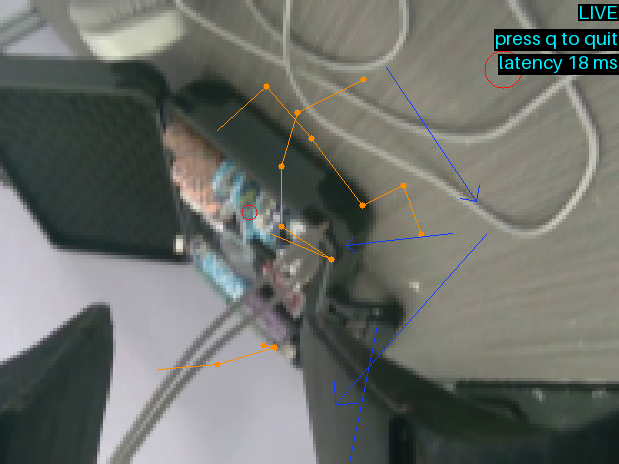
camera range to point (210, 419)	77 centimeters
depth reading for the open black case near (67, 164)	59 centimeters
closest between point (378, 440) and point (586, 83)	point (378, 440)
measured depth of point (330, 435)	11 centimeters
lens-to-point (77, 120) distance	53 centimeters
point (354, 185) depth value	44 centimeters
